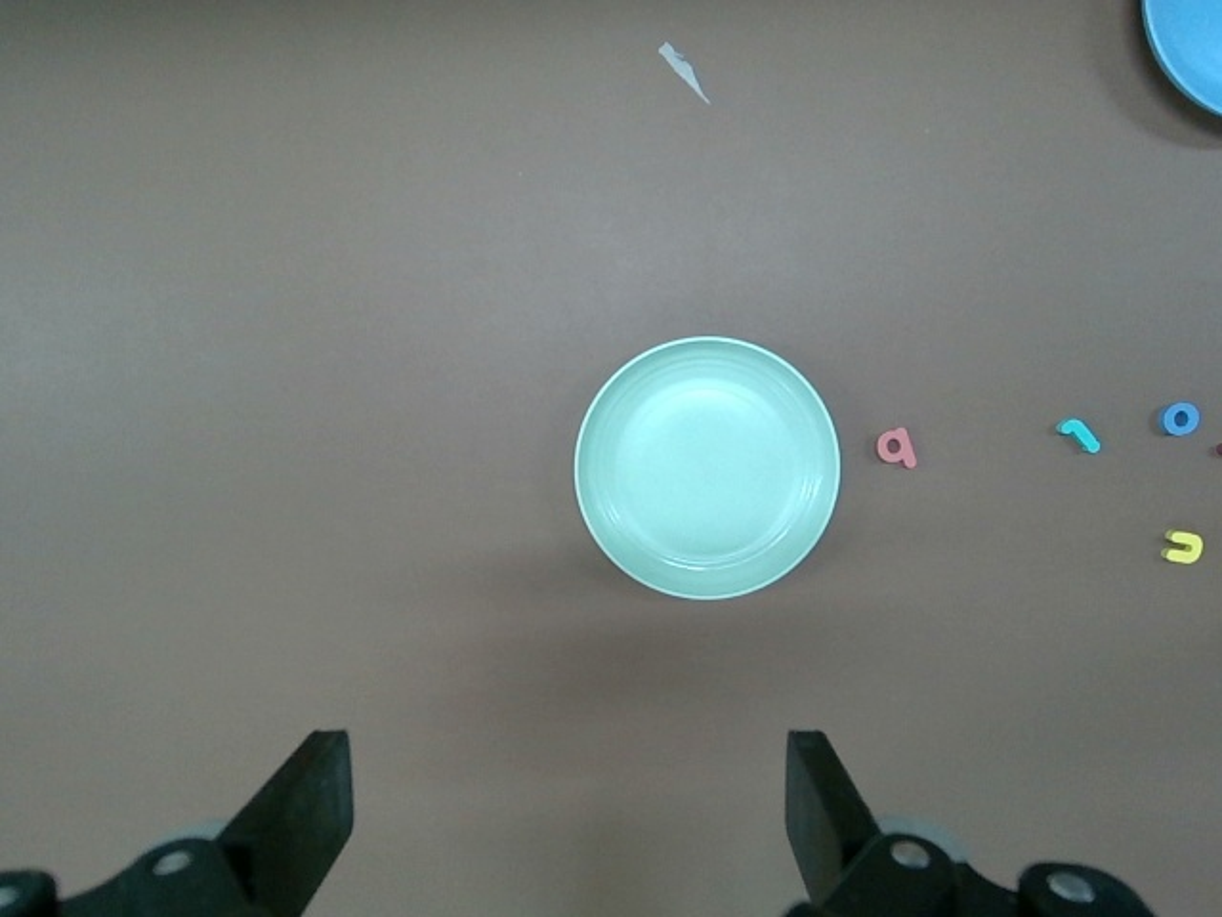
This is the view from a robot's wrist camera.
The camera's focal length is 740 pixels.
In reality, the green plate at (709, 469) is 19.7 cm wide.
